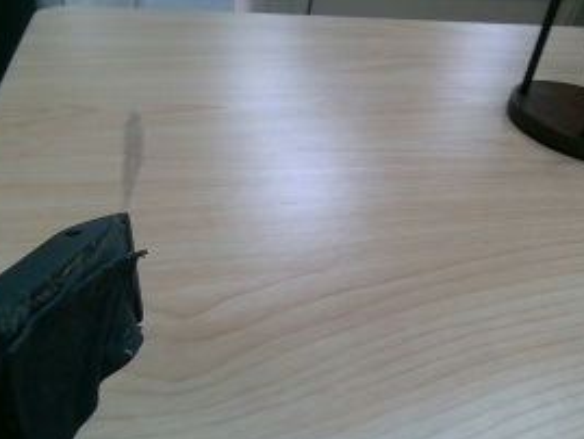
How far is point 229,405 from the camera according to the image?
0.147 meters

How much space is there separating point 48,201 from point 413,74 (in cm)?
28.0

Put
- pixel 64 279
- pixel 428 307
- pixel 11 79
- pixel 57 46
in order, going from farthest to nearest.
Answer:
1. pixel 57 46
2. pixel 11 79
3. pixel 428 307
4. pixel 64 279

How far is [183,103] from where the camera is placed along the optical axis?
0.299 m

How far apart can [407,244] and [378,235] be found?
13 mm

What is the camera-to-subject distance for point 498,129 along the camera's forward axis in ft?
1.022

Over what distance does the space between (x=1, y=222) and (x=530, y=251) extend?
0.767ft

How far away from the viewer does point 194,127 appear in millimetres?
277

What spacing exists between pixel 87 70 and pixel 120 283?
0.932ft

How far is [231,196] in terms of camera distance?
22.9 cm

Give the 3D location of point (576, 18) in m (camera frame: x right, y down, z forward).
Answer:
(1.096, -0.774, 1.738)

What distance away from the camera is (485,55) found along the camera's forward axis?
1.412 feet

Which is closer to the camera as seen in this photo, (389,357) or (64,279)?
(64,279)

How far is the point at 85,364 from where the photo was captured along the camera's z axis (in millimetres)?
73

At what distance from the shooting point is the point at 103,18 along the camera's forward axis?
1.316 feet

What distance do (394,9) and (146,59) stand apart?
1.461 metres

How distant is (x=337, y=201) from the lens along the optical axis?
23.4 centimetres

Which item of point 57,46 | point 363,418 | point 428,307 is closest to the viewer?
point 363,418

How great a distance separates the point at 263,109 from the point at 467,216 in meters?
0.144

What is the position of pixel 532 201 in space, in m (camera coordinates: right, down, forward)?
(0.132, -0.010, 0.248)

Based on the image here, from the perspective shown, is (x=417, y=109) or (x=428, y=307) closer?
(x=428, y=307)

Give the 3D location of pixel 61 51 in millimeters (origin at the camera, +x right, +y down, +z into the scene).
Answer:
(-161, -118, 342)

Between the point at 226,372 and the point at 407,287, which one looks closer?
the point at 226,372
